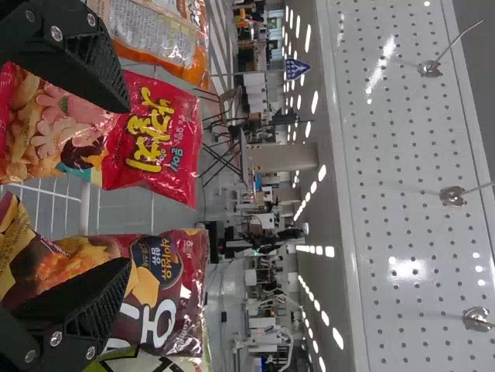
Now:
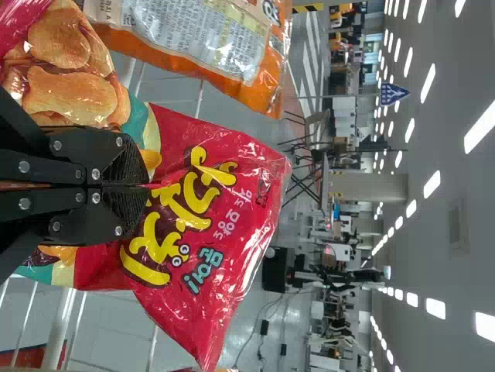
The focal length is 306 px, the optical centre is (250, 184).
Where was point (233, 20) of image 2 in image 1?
[175, 29]
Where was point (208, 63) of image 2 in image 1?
[163, 57]
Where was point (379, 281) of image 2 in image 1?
[300, 237]
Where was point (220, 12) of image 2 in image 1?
[167, 25]
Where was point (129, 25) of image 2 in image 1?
[114, 36]
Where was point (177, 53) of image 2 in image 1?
[144, 51]
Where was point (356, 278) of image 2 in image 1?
[281, 238]
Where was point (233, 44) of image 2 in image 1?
[177, 44]
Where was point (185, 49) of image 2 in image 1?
[148, 49]
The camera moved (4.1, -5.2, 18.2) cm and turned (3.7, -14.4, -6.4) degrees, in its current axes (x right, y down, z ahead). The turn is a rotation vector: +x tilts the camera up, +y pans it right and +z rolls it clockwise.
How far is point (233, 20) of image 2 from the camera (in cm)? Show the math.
In image 1: (175, 29)
Lens distortion: small
Corrected for the turn = (175, 29) rotated by (-3.7, 14.4, 6.4) degrees = (270, 53)
Shift in x = 270 − 233 = 37 px
Pixels from centre = 270 − 250 = 20 px
Depth = (focal length × move right − pixels from centre × move ahead) / shift = (306 × 4.1 − 20 × 18.2) / 37 = (1254.6 − 364) / 37 = 890.6 / 37 = 24.1 cm
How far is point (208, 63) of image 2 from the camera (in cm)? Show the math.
In image 1: (163, 57)
Lens distortion: small
Corrected for the turn = (163, 57) rotated by (-3.7, 14.4, 6.4) degrees = (256, 79)
Shift in x = 256 − 208 = 48 px
Pixels from centre = 256 − 250 = 6 px
Depth = (focal length × move right − pixels from centre × move ahead) / shift = (306 × 4.1 − 6 × 18.2) / 48 = (1254.6 − 109.2) / 48 = 1145.4 / 48 = 23.9 cm
